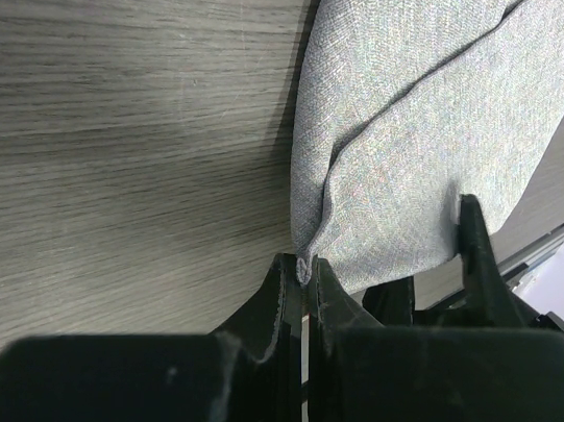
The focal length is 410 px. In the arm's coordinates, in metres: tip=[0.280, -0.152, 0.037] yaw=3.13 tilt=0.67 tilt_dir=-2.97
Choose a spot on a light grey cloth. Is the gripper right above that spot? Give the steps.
Light grey cloth: pixel (446, 66)
Where the gripper would land: (261, 218)
Offset right in the image ≈ 0.089 m
Offset up in the image ≈ 0.043 m
Image right, in the arm's axes = (cos(yaw), sin(yaw)) = (cos(3.13), sin(3.13)) = (-1.000, 0.012)
Image up, in the arm's axes = (-sin(yaw), cos(yaw)) = (-0.012, -1.000)
Move = offset right * image right + offset up * image up = 0.089 * (-1.000, 0.012) + 0.043 * (-0.012, -1.000) = (-0.090, -0.042) m
New position = tip + move = (0.280, -0.152) + (-0.090, -0.042) = (0.190, -0.194) m
Length of the move = sqrt((-0.090)^2 + (-0.042)^2) = 0.099 m
Lined up (within 0.02 m)? 0.099 >= 0.02, so no
